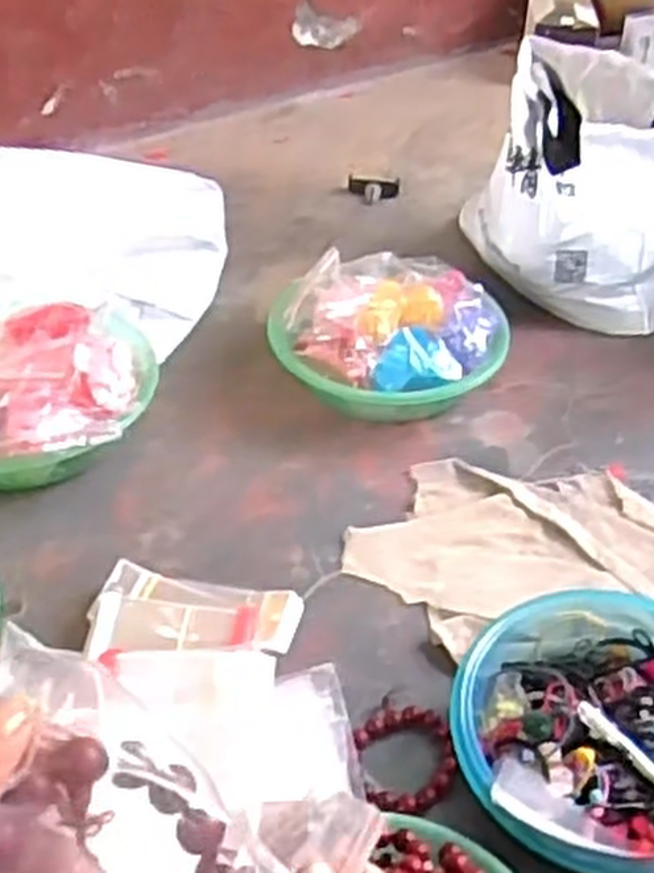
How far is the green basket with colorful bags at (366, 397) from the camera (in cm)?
105.8
